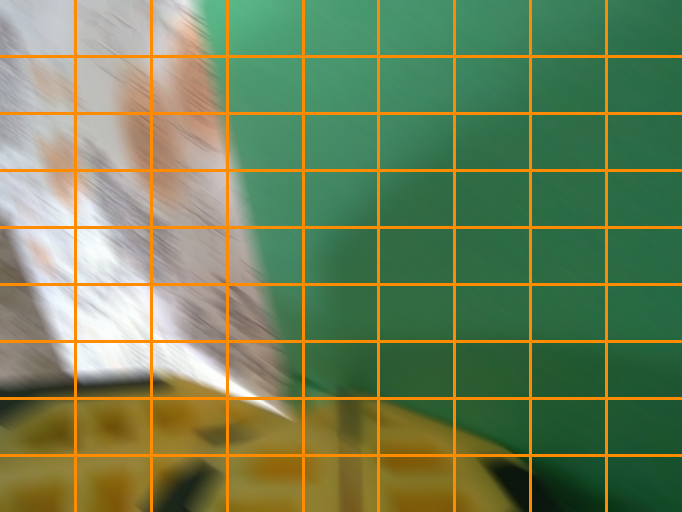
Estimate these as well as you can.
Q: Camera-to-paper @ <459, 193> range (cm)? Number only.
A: 5.8
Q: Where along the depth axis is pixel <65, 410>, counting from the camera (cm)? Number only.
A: 9.3
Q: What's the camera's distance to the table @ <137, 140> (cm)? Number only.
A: 13.6
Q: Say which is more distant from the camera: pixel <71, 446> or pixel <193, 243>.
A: pixel <193, 243>
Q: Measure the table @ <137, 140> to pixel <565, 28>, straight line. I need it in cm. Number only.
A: 13.0
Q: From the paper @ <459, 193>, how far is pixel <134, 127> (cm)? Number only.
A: 11.8
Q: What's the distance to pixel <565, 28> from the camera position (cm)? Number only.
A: 4.4
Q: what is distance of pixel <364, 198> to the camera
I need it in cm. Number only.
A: 7.1
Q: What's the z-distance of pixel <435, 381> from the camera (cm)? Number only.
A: 7.3
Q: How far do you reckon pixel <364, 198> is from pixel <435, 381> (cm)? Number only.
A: 3.4
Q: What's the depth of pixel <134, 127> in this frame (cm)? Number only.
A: 13.4
